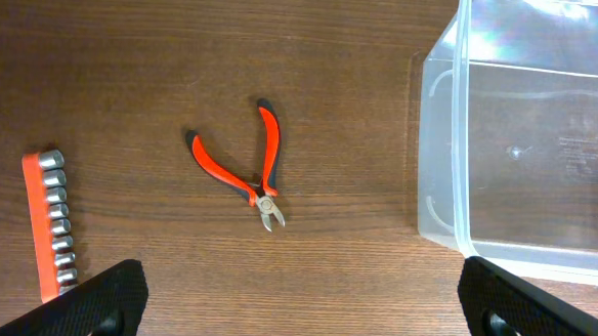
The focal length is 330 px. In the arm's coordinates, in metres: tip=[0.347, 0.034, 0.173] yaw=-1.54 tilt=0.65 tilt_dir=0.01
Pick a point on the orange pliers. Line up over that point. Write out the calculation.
Orange pliers: at (259, 193)
Where the gripper would land: (301, 242)
Offset right in the picture ≈ -0.035 m
Offset up in the picture ≈ 0.040 m
Picture right, in the arm's axes = (cos(yaw), sin(yaw)) = (cos(-1.54), sin(-1.54)) = (0.031, -1.000)
Picture up, in the arm's axes = (-sin(yaw), cos(yaw)) = (1.000, 0.031)
Move = offset right * picture right + offset up * picture up = -0.035 * (0.031, -1.000) + 0.040 * (1.000, 0.031) = (0.039, 0.036) m
New position = tip + move = (0.347, 0.034) + (0.039, 0.036) = (0.386, 0.070) m
Distance to move = sqrt(0.039^2 + 0.036^2) = 0.053 m
Lined up before moving (within 0.02 m)? 0.053 >= 0.02, so no
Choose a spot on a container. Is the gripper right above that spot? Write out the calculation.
Container: at (525, 145)
Where the gripper would land: (301, 242)
Offset right in the picture ≈ 0.199 m
Offset up in the picture ≈ 0.084 m
Picture right, in the arm's axes = (cos(yaw), sin(yaw)) = (cos(-1.54), sin(-1.54)) = (0.031, -1.000)
Picture up, in the arm's axes = (-sin(yaw), cos(yaw)) = (1.000, 0.031)
Move = offset right * picture right + offset up * picture up = 0.199 * (0.031, -1.000) + 0.084 * (1.000, 0.031) = (0.090, -0.196) m
New position = tip + move = (0.347, 0.034) + (0.090, -0.196) = (0.437, -0.162) m
Distance to move = sqrt(0.090^2 + (-0.196)^2) = 0.216 m
Lined up (within 0.02 m)? 0.216 >= 0.02, so no
